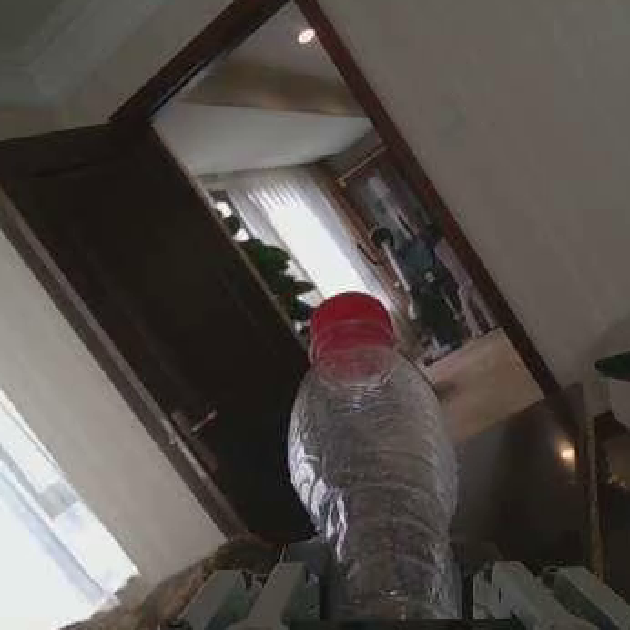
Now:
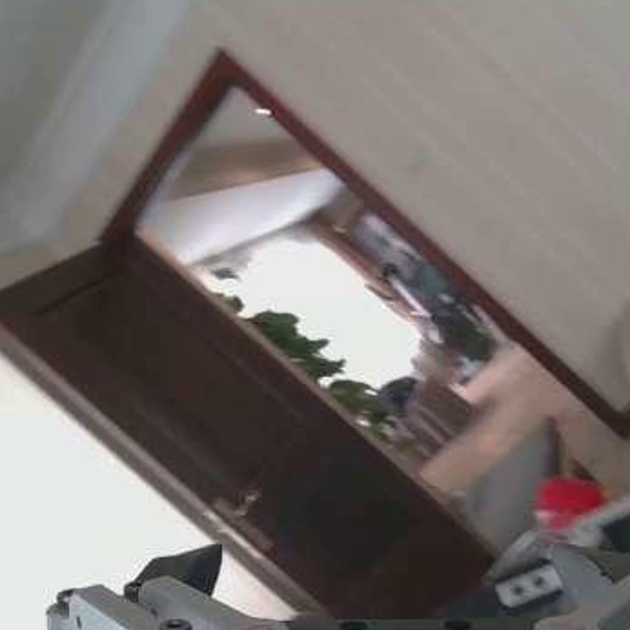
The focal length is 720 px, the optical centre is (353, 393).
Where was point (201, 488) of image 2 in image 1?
[162, 397]
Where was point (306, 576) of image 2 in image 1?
[245, 507]
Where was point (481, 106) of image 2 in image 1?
[531, 88]
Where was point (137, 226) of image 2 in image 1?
[151, 117]
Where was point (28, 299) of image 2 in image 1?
[26, 159]
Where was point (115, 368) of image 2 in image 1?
[101, 254]
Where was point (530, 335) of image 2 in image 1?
[517, 327]
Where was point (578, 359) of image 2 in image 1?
[556, 361]
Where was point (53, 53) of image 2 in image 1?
out of view
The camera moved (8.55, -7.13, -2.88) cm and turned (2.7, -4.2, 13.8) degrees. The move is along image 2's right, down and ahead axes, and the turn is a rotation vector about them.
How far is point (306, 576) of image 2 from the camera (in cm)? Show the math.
Match in image 1: (245, 507)
Lens distortion: small
Corrected for the turn = (245, 507) rotated by (-2.7, 4.2, -13.8) degrees = (332, 557)
Parallax in x = 332 − 306 = 26 px
Pixels from centre = 332 − 353 = -21 px
Depth = (focal length × move right − pixels from centre × move ahead) / parallax = (720 × 8.55 − (-21) × (-2.88)) / 26 = (6156 − 60.48) / 26 = 6095.52 / 26 = 234.4 cm
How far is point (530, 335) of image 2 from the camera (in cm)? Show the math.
Match in image 1: (517, 327)
Lens distortion: small
Corrected for the turn = (517, 327) rotated by (-2.7, 4.2, -13.8) degrees = (555, 316)
Parallax in x = 555 − 530 = 25 px
Pixels from centre = 555 − 353 = 202 px
Depth = (focal length × move right − pixels from centre × move ahead) / parallax = (720 × 8.55 − 202 × (-2.88)) / 25 = (6156 − (-581.76)) / 25 = 6737.76 / 25 = 269.5 cm
